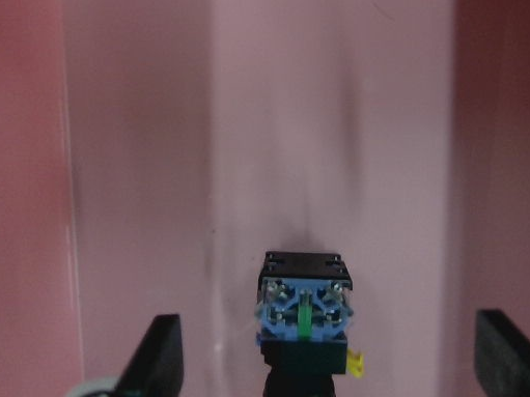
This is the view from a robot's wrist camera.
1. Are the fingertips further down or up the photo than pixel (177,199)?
down
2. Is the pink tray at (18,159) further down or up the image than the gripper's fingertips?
up
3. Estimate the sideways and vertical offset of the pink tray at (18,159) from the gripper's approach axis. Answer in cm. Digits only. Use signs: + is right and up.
[-10.6, 5.4]
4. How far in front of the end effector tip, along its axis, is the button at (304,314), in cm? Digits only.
1.7
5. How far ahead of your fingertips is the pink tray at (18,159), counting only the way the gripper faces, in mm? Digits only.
10
